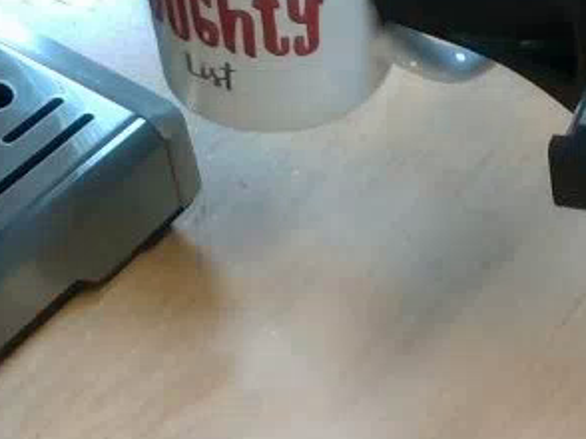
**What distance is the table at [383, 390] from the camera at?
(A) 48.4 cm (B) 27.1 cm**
(A) 48.4 cm

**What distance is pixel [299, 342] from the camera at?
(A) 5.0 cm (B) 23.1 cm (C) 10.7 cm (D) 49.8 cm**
(D) 49.8 cm

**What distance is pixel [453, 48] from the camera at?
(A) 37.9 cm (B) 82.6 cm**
(A) 37.9 cm

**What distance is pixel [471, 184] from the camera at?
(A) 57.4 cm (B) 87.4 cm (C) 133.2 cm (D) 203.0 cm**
(A) 57.4 cm

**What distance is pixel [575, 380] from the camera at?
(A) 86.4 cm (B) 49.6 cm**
(B) 49.6 cm

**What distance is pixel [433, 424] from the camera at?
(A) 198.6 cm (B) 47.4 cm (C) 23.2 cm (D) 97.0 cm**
(B) 47.4 cm

